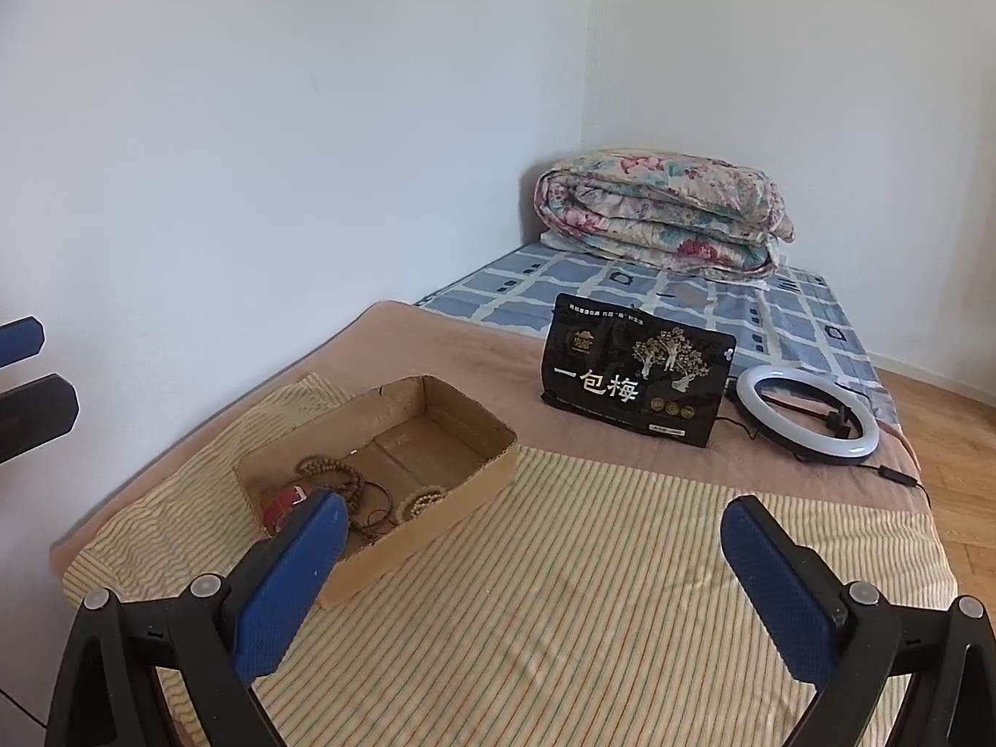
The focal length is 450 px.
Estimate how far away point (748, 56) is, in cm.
120.8
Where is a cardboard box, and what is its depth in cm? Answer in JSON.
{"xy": [414, 435], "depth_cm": 52.3}
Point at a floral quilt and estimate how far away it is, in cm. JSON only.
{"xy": [712, 219], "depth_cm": 112.5}
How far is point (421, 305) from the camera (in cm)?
93.1
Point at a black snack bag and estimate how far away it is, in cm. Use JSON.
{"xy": [630, 369], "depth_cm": 55.7}
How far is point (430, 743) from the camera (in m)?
0.23
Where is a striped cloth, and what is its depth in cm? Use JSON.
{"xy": [573, 647], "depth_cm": 31.2}
